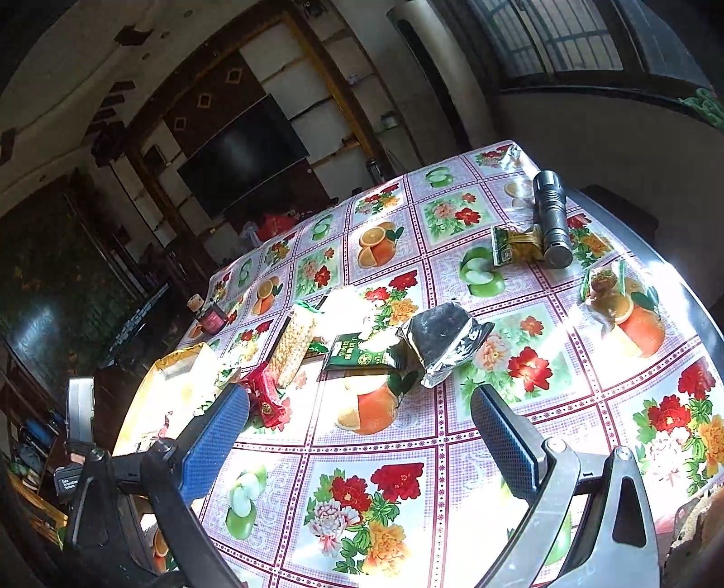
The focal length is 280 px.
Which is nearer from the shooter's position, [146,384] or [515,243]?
[515,243]

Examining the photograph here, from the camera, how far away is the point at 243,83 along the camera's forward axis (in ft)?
5.575

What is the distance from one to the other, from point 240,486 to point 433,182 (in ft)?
1.687

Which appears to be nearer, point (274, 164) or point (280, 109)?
point (280, 109)

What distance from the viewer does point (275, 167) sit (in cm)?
216.4

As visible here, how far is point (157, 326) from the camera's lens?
1614 mm

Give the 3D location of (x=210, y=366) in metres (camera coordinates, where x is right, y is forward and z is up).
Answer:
(-0.253, 0.421, -0.104)

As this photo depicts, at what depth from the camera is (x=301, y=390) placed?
0.948 ft

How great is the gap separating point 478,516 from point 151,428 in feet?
1.737

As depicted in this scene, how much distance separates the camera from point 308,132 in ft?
6.555

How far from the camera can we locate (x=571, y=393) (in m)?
0.147

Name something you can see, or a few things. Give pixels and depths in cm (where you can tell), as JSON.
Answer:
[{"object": "green-gold packet", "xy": [515, 246], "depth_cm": 26.3}, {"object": "dark green packet", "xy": [362, 357], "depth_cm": 27.2}, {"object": "black flashlight", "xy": [551, 217], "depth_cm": 24.3}, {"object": "clear-wrapped snack", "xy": [606, 289]}, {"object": "black-and-silver packet", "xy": [443, 339], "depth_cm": 21.8}]

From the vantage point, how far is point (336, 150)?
210.2cm

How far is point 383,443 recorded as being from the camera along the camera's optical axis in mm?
201

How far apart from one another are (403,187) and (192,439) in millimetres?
503

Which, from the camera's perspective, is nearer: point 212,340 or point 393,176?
point 212,340

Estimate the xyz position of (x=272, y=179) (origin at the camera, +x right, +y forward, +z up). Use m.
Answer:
(-0.784, 2.274, 1.146)
